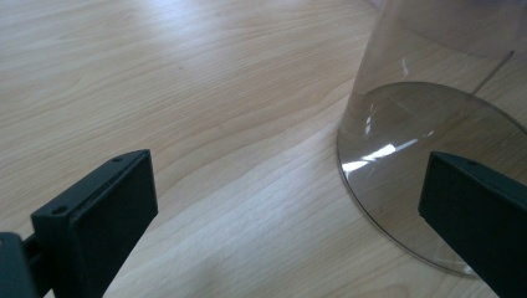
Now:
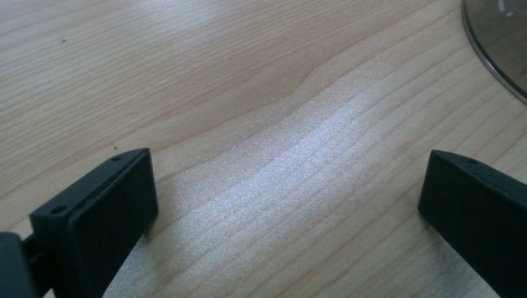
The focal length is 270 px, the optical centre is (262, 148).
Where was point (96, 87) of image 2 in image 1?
[204, 94]
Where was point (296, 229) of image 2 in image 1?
[325, 170]
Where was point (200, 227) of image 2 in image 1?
[272, 168]
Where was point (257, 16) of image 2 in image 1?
[297, 56]
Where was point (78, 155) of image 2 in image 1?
[200, 130]
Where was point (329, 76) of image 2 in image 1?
[342, 92]
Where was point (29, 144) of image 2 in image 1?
[170, 123]
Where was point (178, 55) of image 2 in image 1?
[251, 77]
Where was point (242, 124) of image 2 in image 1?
[292, 117]
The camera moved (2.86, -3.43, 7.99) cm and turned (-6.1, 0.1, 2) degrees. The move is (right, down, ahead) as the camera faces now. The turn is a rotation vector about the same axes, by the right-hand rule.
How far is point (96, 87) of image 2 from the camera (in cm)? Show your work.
In image 1: (204, 94)
Lens distortion: small
Without the rotation = (204, 94) rotated by (6.1, -0.1, -2) degrees = (200, 65)
Disparity in x = 200 − 96 = 104 px
Pixels from centre = 200 − 262 = -62 px
Depth = (focal length × move right − pixels from centre × move ahead) / disparity = (270 × 2.86 − (-62) × 7.99) / 104 = (772.2 − (-495.38)) / 104 = 1267.58 / 104 = 12.2 cm
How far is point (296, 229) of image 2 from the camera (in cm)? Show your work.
In image 1: (325, 170)
Lens distortion: small
Without the rotation = (325, 170) rotated by (6.1, -0.1, -2) degrees = (325, 139)
Disparity in y = 139 − 229 = -90 px
Pixels from centre = 139 − 148 = -9 px
Depth = (focal length × move down − pixels from centre × move ahead) / disparity = (270 × (-3.43) − (-9) × 7.99) / (-90) = (-926.1 − (-71.91)) / (-90) = -854.19 / (-90) = 9.5 cm
